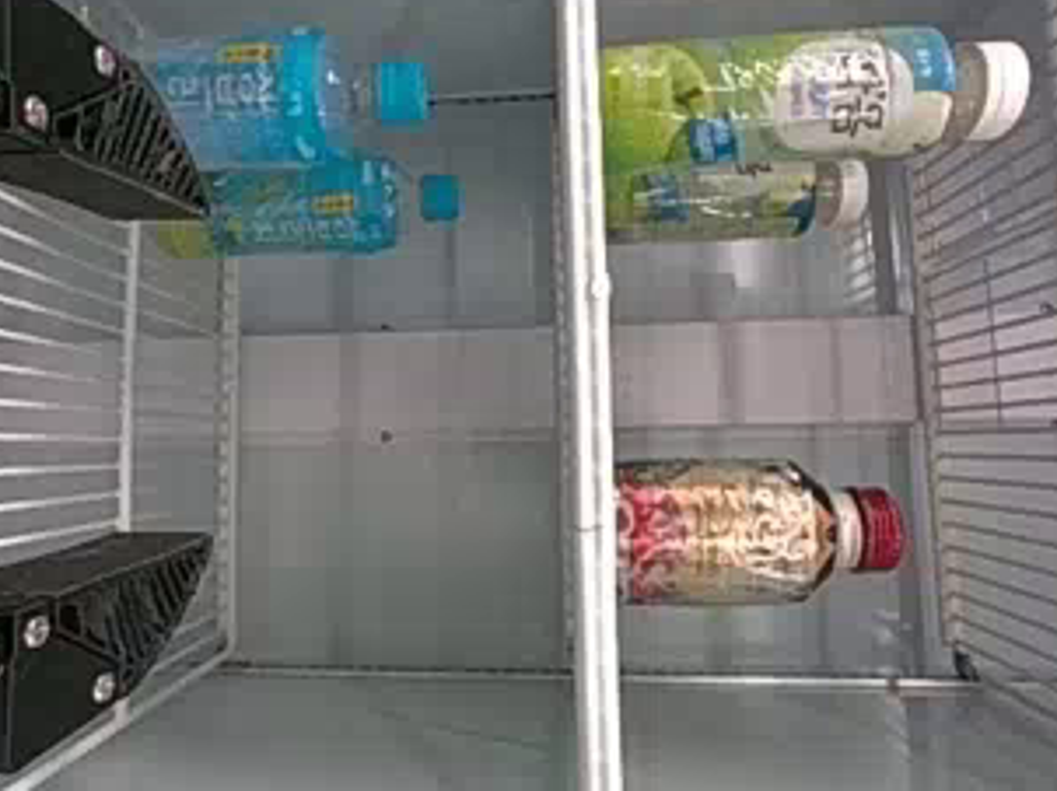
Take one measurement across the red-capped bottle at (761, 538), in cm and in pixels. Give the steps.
Physical span ≈ 6.0 cm
Opposite edges: (761, 463), (761, 603)
Span in the image = 603 - 463 = 140 px
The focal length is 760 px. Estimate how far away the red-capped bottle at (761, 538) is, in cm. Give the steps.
Distance from the camera = focal length × physical span / span in the image = 760 × 6.0 / 140 = 32.6 cm
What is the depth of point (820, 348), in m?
0.597
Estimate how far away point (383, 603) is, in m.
0.631
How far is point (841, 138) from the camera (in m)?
0.313
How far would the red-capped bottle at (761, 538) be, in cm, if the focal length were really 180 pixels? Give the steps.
Distance from the camera = focal length × physical span / span in the image = 180 × 6.0 / 140 = 7.7 cm
